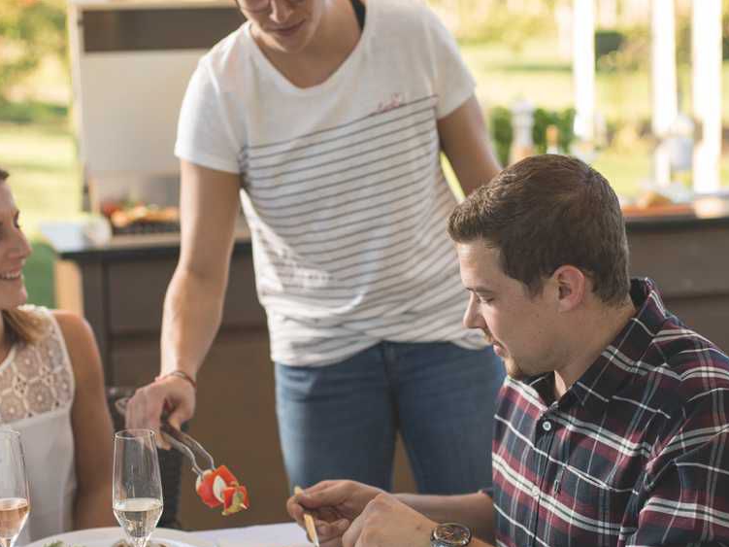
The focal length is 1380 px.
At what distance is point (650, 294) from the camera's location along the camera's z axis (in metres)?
1.59

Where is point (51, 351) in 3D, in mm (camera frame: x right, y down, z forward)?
(-512, 127, 2289)

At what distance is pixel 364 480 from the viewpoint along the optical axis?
7.75ft

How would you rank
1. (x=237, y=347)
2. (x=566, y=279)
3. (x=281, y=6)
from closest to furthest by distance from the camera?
(x=566, y=279) → (x=281, y=6) → (x=237, y=347)

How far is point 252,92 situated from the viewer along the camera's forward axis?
2.27 metres

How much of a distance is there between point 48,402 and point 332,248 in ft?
1.72

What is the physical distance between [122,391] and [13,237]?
0.33 m

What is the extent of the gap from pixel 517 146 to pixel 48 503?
6.96 feet

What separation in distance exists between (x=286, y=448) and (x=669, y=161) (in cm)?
228

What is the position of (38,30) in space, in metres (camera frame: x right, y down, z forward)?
(-1.98, -1.47, 8.45)

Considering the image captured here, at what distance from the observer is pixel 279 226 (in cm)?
234

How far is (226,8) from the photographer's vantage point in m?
3.71

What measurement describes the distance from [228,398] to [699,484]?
84.7 inches

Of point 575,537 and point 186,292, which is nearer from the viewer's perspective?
point 575,537

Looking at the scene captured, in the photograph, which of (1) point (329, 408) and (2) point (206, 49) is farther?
(2) point (206, 49)

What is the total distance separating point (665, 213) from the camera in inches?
144

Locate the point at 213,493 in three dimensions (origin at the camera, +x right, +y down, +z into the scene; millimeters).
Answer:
(-192, 279, 1765)

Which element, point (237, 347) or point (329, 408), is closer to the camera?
point (329, 408)

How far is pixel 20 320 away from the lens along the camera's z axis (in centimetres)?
229

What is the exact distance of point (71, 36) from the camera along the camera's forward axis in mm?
3628

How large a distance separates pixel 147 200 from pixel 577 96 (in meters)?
2.11

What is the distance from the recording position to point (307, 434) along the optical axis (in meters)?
2.37

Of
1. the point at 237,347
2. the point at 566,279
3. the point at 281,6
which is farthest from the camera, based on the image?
the point at 237,347
